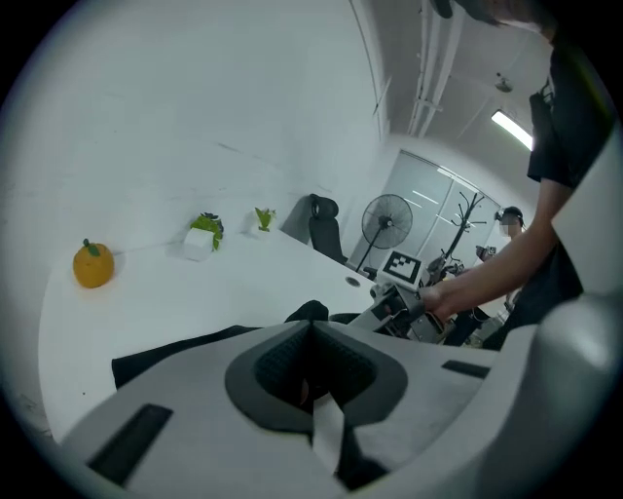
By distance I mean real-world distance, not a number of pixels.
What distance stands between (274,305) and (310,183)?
77.3 cm

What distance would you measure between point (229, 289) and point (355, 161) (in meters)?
1.592

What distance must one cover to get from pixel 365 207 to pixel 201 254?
273.8 centimetres

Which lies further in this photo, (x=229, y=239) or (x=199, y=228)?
(x=229, y=239)

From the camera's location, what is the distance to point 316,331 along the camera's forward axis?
0.096 metres

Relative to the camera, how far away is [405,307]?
0.175 m

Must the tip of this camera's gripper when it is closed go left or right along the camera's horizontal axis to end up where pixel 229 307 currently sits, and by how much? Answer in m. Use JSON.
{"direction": "left", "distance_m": 0.177}

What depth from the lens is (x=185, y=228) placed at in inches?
14.81

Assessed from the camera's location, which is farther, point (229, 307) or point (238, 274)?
point (238, 274)

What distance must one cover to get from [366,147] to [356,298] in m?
1.738

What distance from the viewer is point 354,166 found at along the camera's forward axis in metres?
1.409

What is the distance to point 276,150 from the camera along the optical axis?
53.0 cm

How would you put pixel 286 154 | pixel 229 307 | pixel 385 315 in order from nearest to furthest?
1. pixel 385 315
2. pixel 229 307
3. pixel 286 154

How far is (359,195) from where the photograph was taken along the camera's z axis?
2.284 m

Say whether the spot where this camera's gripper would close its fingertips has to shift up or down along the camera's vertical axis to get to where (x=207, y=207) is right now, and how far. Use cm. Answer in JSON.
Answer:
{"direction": "up", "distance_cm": 19.2}

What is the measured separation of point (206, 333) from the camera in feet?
0.686

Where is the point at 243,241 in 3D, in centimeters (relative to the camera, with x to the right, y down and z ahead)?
(-26.1, -3.3, 55.3)

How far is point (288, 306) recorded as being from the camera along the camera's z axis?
13.54 inches

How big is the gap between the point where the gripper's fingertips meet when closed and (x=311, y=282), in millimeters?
369

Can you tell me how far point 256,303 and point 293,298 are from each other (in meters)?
0.099

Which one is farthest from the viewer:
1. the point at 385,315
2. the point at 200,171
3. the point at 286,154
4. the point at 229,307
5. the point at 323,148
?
the point at 323,148

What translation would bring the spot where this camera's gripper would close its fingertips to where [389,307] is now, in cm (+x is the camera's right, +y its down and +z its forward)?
(10.5, 2.8, 7.5)

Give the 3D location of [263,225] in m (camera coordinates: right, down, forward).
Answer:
(-0.197, -0.102, 0.603)

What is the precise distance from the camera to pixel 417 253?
7.651ft

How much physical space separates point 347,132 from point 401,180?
194.5 centimetres

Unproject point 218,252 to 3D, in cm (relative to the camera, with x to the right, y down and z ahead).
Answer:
(-28.8, 1.0, 42.1)

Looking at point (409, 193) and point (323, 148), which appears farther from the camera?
point (409, 193)
